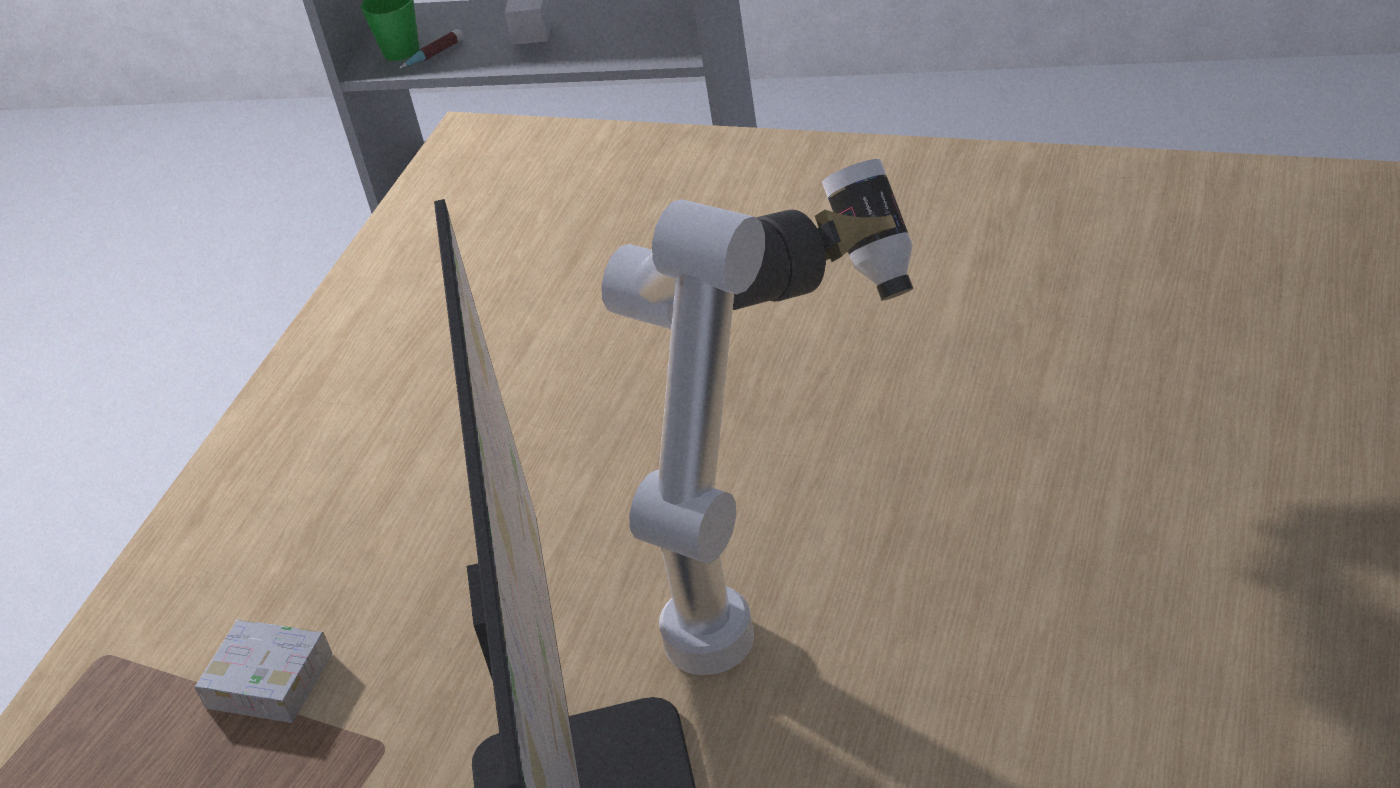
Question: Camera distance of the bottle at (882, 247), in feet? Answer in JSON.
Answer: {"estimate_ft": 5}

Question: Measure how far the point at (1391, 166) and the point at (687, 631) are from each other. Answer in feet. Answer in JSON.
Answer: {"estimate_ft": 3}

Question: Report the depth value at the box at (264, 670). Answer in feet. Answer in JSON.
Answer: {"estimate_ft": 5}

Question: How far apart, point to point, are the point at (374, 190) and the box at (264, 670), in feet? Answer in JSON.
Answer: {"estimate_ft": 4}

Question: Range to the point at (721, 478), in feet? Answer in JSON.
Answer: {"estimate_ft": 5}

